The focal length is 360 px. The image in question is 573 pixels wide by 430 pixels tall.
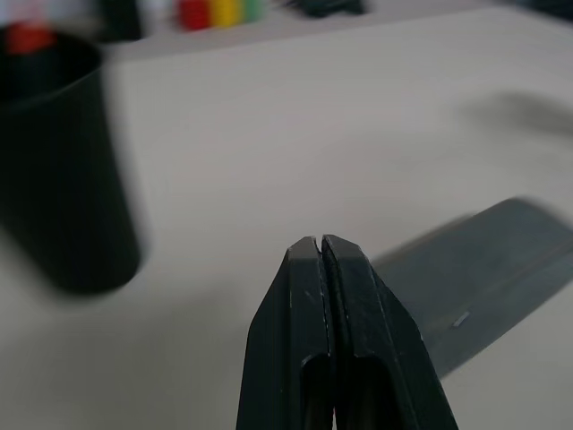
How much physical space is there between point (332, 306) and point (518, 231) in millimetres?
187

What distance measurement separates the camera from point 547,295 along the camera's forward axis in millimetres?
192

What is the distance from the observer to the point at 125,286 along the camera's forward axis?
197mm

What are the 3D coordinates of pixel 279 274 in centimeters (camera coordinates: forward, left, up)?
(7.9, 0.2, -1.3)

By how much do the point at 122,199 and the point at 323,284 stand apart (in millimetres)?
135

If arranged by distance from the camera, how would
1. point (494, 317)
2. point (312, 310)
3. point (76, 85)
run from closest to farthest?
point (312, 310)
point (76, 85)
point (494, 317)

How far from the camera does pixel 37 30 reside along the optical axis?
0.158 meters

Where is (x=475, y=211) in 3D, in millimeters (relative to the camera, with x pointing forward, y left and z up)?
(250, -134, 3)

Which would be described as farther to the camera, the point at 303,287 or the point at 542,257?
the point at 542,257

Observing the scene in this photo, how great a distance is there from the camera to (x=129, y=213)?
184 mm

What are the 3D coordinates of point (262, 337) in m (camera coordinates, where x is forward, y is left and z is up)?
(0.063, 0.004, -0.021)

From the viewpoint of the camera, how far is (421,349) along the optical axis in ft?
0.200

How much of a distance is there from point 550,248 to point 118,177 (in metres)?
0.233

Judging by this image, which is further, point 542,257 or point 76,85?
point 542,257

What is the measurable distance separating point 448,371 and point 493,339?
0.032m

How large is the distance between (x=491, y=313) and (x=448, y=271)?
0.092ft

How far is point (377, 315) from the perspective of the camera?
0.064m

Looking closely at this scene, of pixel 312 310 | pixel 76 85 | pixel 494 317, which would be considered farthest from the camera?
pixel 494 317

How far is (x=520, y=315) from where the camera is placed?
18.3cm

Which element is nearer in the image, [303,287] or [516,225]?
[303,287]

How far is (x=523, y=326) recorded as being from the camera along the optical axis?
18.6cm

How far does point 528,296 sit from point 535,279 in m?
0.010

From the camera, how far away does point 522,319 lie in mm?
186
